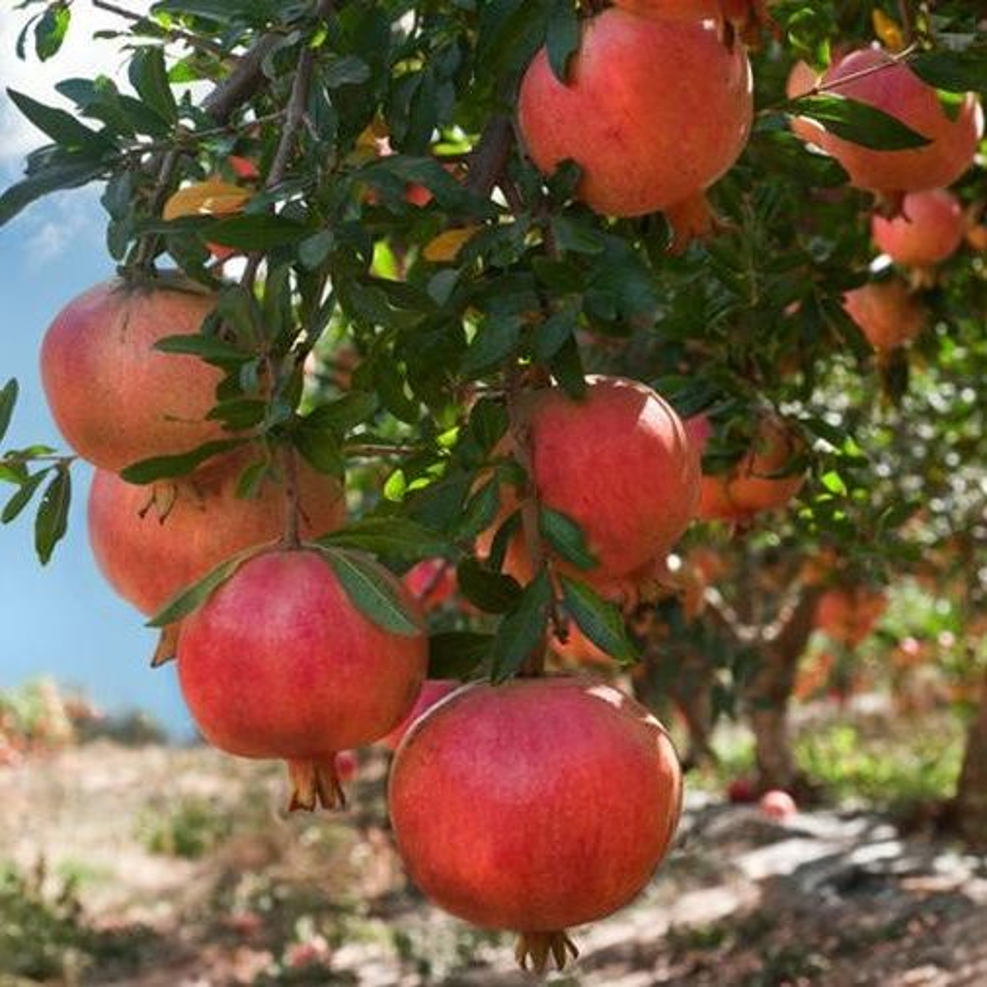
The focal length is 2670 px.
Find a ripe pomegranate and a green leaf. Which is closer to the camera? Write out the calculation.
Ripe pomegranate: pixel (537, 806), depth ≈ 84.3 cm
Green leaf: pixel (857, 121), depth ≈ 105.0 cm
Comparison: 84.3 < 105.0
Closer to the camera: ripe pomegranate
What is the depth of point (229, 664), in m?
0.859
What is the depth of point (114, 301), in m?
0.935
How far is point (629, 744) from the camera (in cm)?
86.3
